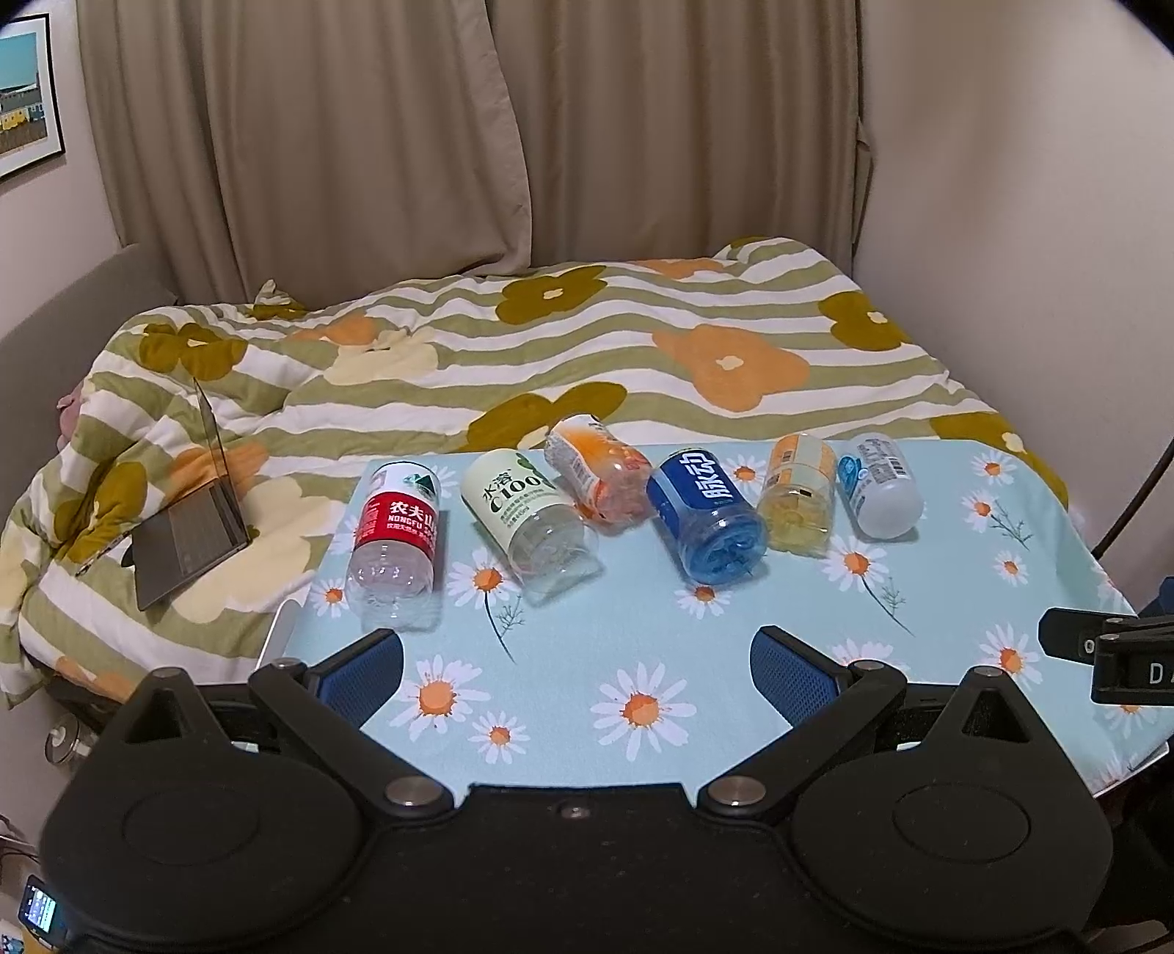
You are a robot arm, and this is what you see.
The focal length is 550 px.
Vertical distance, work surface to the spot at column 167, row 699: 24.2 cm
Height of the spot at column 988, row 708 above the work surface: 22.8 cm
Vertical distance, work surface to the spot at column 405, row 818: 25.0 cm
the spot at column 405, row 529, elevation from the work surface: 5.4 cm
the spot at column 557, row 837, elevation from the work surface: 25.0 cm
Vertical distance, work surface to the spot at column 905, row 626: 0.0 cm
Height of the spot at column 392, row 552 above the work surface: 5.0 cm
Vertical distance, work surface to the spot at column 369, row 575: 4.0 cm
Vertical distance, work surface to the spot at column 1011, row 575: 0.0 cm
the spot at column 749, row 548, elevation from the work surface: 3.1 cm
